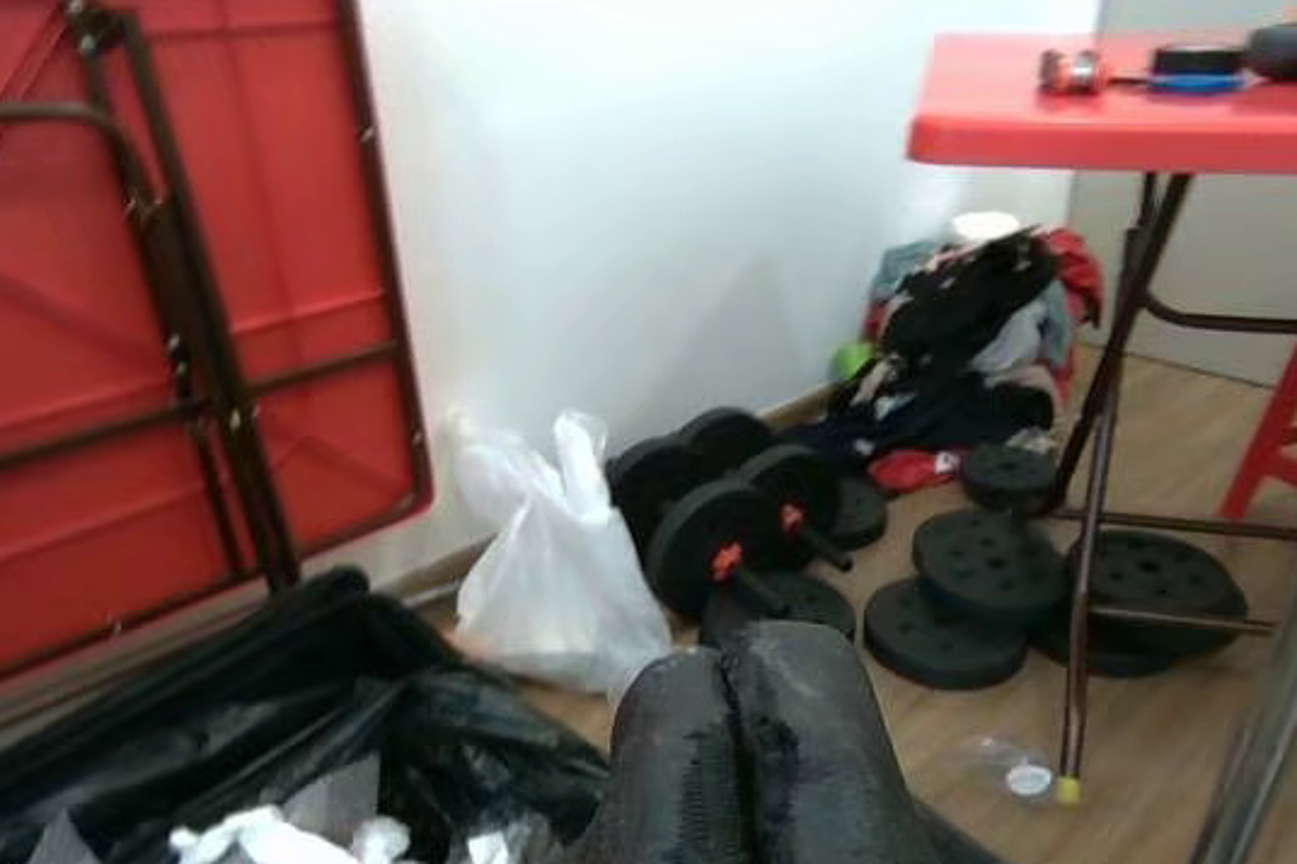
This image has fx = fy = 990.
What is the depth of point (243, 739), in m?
0.808
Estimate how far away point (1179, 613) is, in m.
1.135
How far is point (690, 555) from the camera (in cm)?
127.9
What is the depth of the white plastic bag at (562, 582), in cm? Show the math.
True size ~ 34.0 cm
Opposite edges: (560, 415), (564, 683)
Apparent size = sqrt((564 - 560)**2 + (683 - 415)**2) = 268 px
Depth = focal length * true size / apparent size = 990 * 34.0 / 268 = 125.6 cm
